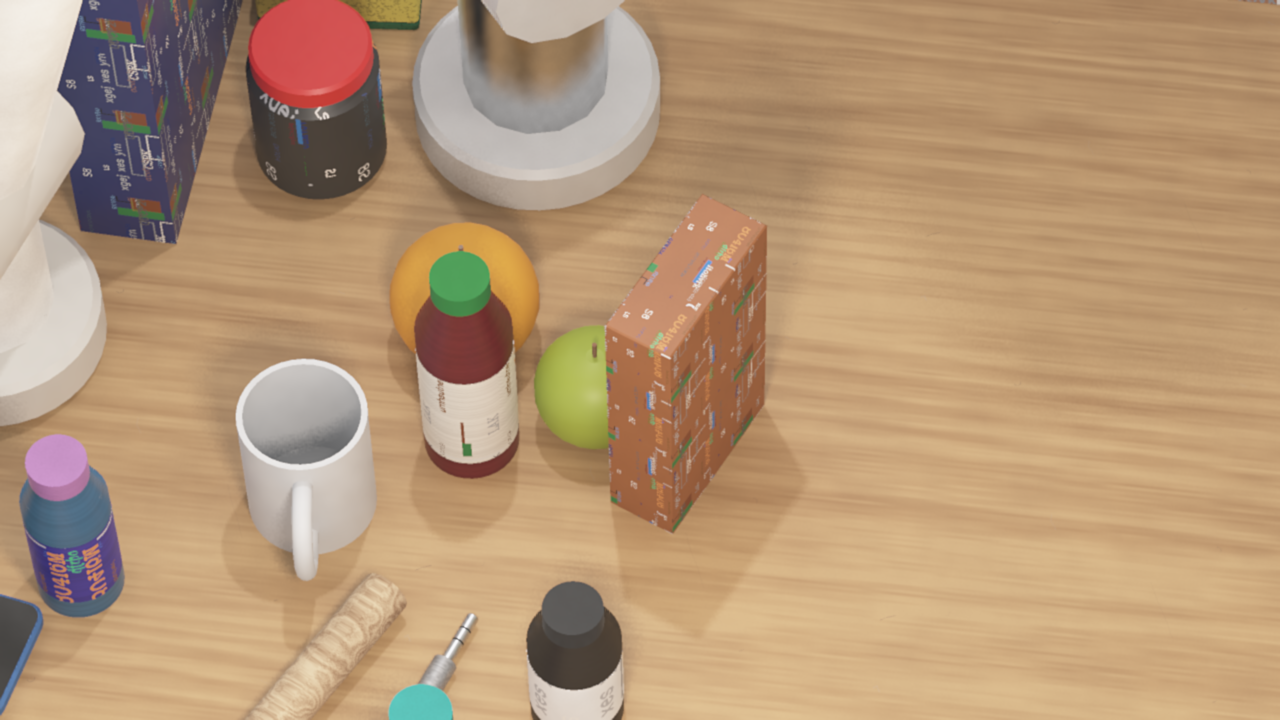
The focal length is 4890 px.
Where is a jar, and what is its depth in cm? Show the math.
Pixel: (316, 98)
Opposite edges: (250, 105), (381, 92)
Apparent size = √((381 - 250)² + (105 - 92)²) = 132 px
Actual size ≈ 6.8 cm
Depth = focal length × actual size / apparent size = 4890 × 6.8 / 132 = 251.9 cm
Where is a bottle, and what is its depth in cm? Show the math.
Pixel: (575, 657)
Opposite edges: (527, 650), (622, 650)
Apparent size = 622 - 527 = 95 px
Actual size ≈ 4.6 cm
Depth = focal length × actual size / apparent size = 4890 × 4.6 / 95 = 236.8 cm
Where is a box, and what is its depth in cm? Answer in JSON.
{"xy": [686, 363], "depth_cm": 236.9}
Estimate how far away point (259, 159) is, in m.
2.594
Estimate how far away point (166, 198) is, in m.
2.546
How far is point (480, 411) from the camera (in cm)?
244.7
